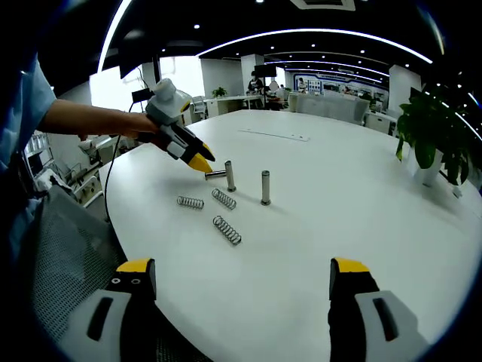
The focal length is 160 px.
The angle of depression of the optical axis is 32 deg.
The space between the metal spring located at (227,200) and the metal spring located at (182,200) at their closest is 2.5 cm.
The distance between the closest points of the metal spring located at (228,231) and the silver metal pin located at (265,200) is 7.0 cm.
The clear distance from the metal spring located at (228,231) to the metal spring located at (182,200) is 3.7 cm.
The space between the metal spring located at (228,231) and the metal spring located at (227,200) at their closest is 2.8 cm.
